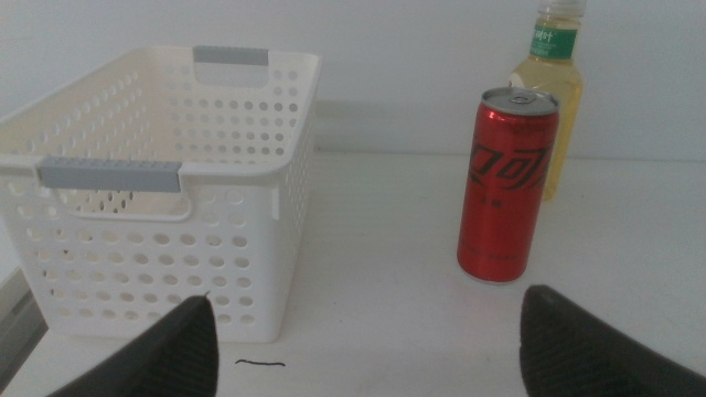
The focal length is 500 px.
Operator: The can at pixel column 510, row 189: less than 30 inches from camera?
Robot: Yep
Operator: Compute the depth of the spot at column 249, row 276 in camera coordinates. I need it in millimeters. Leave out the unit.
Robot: 299
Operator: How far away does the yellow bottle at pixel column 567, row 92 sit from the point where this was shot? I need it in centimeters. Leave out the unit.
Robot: 45.8
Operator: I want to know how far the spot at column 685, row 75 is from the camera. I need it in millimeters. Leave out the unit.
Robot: 596
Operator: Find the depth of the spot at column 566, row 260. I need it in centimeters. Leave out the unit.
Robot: 44.2
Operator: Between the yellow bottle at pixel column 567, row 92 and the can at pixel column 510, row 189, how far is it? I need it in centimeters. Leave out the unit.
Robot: 16.4
